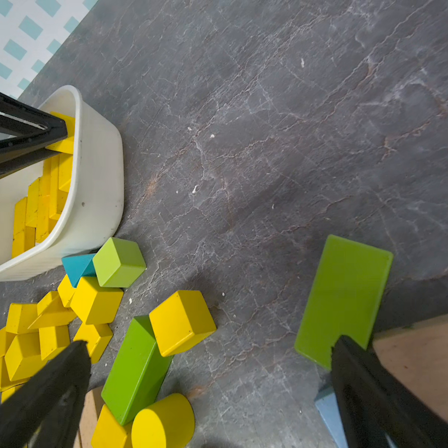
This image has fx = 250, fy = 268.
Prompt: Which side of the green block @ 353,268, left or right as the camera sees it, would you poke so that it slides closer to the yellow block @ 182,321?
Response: right

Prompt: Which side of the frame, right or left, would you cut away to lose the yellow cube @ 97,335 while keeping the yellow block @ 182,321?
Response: left

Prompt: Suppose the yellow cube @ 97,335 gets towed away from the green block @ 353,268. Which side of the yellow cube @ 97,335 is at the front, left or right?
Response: left

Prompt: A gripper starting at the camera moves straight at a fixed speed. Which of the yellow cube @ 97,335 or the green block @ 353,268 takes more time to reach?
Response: the yellow cube

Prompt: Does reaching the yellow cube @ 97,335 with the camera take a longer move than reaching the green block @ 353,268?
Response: yes

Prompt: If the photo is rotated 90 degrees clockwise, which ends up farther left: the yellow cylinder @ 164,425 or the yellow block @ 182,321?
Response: the yellow cylinder

